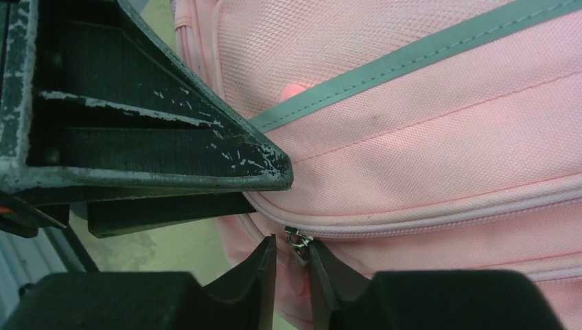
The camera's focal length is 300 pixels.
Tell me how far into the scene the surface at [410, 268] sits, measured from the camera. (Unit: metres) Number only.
0.124
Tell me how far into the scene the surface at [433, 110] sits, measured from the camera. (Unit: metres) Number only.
0.103
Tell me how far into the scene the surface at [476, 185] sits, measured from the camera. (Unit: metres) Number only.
0.097
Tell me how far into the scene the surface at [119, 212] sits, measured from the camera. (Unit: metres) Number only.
0.135
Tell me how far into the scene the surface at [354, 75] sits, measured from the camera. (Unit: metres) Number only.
0.115
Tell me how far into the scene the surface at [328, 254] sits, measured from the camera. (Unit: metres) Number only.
0.112
